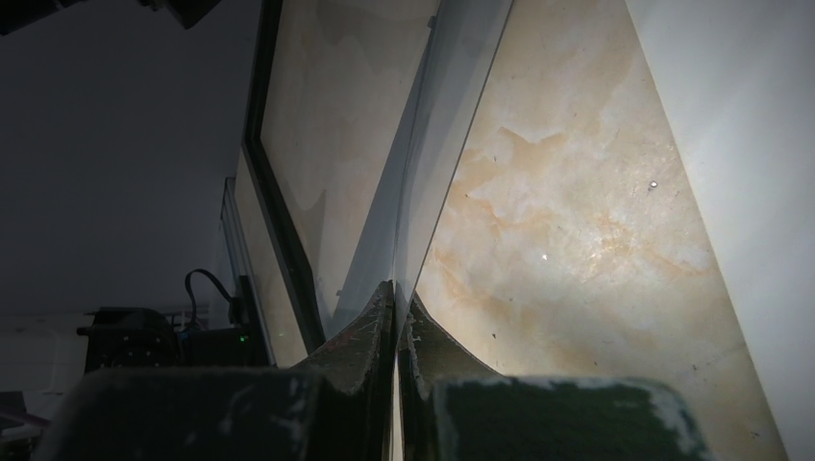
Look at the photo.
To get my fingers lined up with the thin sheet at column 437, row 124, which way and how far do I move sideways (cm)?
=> Around 1.7 cm right.
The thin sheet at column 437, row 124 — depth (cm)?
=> Around 17.8 cm.
